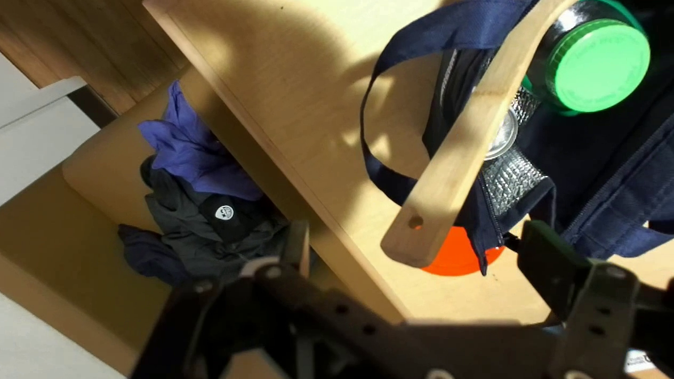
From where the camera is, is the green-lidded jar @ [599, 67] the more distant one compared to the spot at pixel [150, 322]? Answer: No.
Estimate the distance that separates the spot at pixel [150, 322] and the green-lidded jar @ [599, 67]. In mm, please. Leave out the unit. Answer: 1050
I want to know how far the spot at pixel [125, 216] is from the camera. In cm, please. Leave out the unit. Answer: 99.7
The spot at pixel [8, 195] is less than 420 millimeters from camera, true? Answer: No.
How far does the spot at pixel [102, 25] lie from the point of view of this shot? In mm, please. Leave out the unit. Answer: 1230
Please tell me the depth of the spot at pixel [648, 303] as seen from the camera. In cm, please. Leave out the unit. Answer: 11.0
